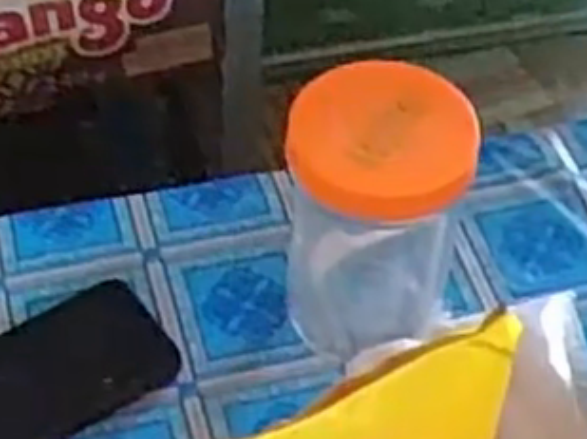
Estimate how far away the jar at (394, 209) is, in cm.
71.1
